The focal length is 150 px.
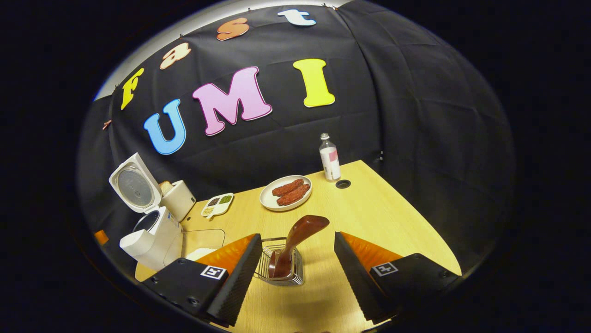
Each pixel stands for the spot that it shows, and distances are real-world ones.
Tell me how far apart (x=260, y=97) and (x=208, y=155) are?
42.1cm

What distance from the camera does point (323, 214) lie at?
399 millimetres

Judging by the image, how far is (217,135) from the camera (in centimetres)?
64.6

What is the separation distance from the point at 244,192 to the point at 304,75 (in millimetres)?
704

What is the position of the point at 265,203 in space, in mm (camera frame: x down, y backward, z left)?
(137, -523, 112)

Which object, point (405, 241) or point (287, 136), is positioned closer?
point (405, 241)

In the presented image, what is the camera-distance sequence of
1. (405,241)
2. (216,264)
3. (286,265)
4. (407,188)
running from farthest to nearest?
(407,188) > (405,241) > (286,265) > (216,264)

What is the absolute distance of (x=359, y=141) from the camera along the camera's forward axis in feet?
2.52

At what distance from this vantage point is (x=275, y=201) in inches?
20.80

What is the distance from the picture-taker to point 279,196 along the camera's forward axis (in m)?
0.55

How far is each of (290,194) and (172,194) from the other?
58.1 cm

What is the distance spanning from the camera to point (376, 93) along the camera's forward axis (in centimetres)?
63.6

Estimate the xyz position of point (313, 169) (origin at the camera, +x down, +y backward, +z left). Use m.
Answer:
(-0.004, -0.795, -0.091)

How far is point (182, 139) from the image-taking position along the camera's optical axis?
60.8 cm

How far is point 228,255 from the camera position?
89 mm

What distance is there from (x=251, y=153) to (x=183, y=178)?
0.47 m

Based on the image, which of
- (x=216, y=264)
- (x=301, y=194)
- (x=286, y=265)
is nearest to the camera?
(x=216, y=264)

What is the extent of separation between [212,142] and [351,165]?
680mm

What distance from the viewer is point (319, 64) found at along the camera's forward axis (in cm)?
55.9

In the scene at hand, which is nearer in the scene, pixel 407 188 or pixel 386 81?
pixel 386 81

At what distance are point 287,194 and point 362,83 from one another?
759 millimetres

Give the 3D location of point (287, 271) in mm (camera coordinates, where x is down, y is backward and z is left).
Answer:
(178, -180, 13)

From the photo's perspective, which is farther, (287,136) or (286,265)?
(287,136)
